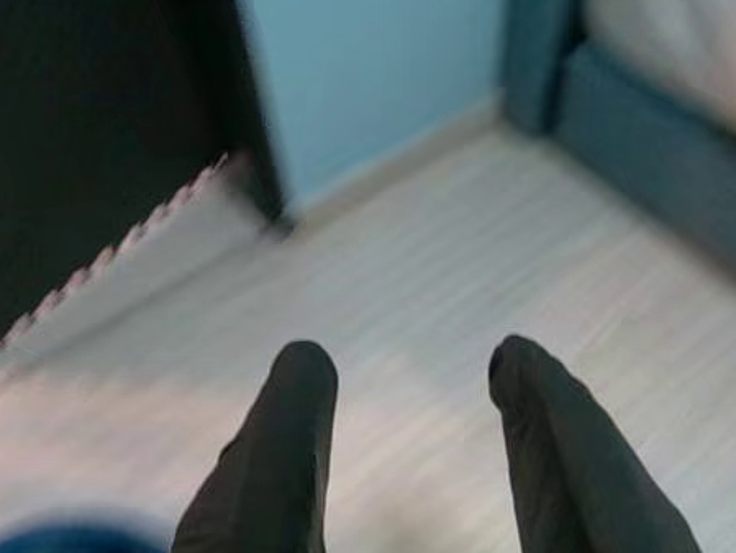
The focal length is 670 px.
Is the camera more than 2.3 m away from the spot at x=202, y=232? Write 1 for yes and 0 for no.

0

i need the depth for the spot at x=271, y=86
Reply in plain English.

0.807 m or so.

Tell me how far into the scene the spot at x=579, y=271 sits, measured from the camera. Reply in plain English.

The camera is 0.956 m from the spot at x=579, y=271.

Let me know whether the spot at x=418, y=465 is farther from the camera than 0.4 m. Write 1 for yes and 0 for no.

1

